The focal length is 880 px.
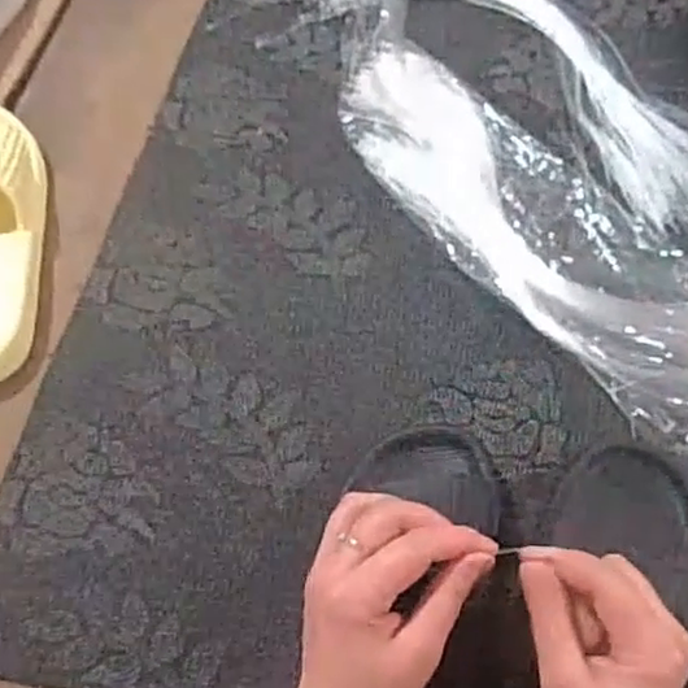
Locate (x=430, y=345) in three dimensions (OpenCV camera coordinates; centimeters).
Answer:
(5.9, 0.2, 60.2)

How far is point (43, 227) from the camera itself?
26.44 inches

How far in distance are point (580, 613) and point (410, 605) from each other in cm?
8.2

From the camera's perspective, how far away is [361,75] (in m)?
0.724

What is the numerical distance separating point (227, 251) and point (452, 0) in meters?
0.306

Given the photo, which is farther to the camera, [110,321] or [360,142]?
[360,142]

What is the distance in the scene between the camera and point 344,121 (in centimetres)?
71.5

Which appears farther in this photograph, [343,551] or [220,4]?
[220,4]

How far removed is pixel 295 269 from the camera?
2.129ft

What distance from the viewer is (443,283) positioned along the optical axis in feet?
2.056

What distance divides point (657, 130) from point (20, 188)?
1.561 ft

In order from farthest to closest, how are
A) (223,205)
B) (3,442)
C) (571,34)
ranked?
(571,34) → (223,205) → (3,442)

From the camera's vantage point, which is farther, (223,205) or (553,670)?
(223,205)

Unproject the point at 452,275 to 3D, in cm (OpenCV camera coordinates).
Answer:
(7.7, -4.7, 62.9)

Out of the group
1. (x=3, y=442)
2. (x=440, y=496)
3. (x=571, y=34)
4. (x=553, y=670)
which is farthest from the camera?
(x=571, y=34)

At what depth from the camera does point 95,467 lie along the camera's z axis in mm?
568

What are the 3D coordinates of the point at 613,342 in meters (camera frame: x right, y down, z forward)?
(0.183, -0.001, 0.589)

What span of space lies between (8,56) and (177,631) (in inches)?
20.17

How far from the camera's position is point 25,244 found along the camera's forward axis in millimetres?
648

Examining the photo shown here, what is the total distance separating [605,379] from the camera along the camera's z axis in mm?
573

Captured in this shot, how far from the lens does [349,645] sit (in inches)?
15.66

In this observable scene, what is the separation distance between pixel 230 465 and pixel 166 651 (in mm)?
122

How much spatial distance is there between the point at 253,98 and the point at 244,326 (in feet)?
0.708
